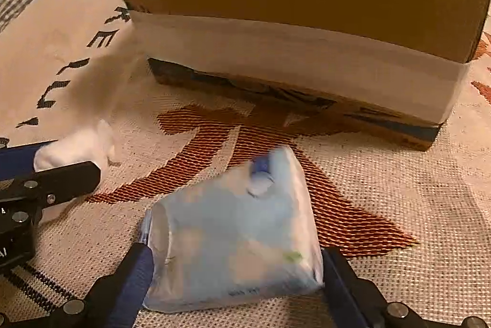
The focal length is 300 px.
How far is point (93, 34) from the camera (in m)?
0.314
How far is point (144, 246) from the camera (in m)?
0.103
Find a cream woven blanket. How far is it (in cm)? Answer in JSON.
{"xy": [410, 218], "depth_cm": 12.0}
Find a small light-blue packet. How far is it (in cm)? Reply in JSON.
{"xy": [232, 238], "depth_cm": 10.0}
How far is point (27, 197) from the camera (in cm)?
10.3
